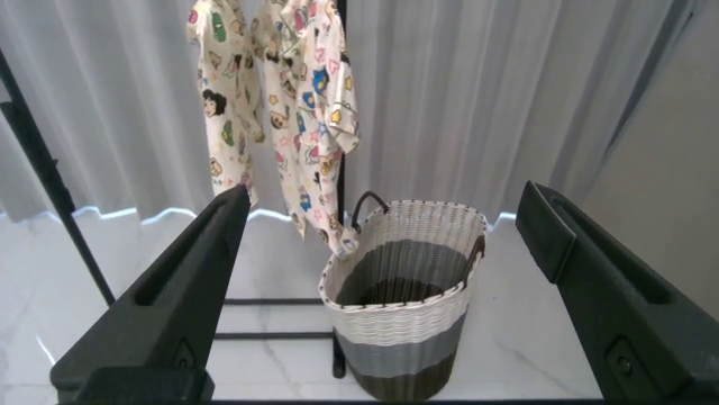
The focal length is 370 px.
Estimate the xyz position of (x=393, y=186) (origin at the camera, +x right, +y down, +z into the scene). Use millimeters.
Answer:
(176, -71, 1653)

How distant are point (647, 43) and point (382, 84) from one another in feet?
3.231

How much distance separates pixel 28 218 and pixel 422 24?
188.2cm

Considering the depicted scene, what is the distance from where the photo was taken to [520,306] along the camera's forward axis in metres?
1.348

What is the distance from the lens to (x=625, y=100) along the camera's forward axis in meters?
1.430

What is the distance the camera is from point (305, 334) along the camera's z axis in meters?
1.202

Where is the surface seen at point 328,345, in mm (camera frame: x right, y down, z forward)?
(-86, 468, 1175)

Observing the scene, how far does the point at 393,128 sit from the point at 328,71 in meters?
0.887

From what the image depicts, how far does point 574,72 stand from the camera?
1.407 metres

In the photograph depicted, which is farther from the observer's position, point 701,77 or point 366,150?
point 366,150

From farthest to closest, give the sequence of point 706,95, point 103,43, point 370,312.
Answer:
point 103,43 → point 706,95 → point 370,312

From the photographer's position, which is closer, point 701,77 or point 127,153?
point 701,77

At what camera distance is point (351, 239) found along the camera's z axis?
89.5 centimetres

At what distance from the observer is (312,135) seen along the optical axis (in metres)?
0.759

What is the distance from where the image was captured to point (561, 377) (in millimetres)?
1125

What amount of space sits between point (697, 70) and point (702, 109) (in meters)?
0.130

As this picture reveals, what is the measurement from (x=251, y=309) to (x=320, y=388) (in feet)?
1.261

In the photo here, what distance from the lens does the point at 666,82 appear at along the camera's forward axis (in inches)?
46.27

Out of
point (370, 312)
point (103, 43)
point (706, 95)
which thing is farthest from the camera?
point (103, 43)

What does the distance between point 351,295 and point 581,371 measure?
797 mm

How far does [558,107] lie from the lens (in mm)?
1490

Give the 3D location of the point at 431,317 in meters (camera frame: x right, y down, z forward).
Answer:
(0.167, 0.251, 0.784)

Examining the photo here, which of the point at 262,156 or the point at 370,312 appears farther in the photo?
the point at 262,156
